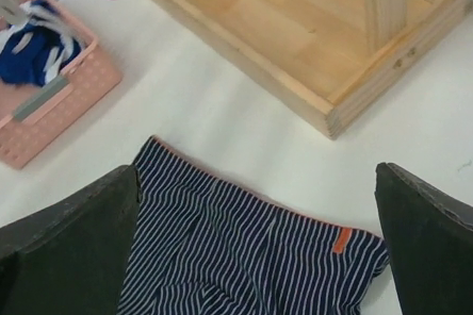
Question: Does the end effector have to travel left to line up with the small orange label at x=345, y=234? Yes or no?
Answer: No.

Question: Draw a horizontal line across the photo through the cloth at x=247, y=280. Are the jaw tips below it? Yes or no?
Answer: No.

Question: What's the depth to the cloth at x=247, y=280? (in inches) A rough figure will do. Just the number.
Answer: 18

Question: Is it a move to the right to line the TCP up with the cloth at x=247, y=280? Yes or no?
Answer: No.

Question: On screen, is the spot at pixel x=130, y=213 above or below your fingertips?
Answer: Below.

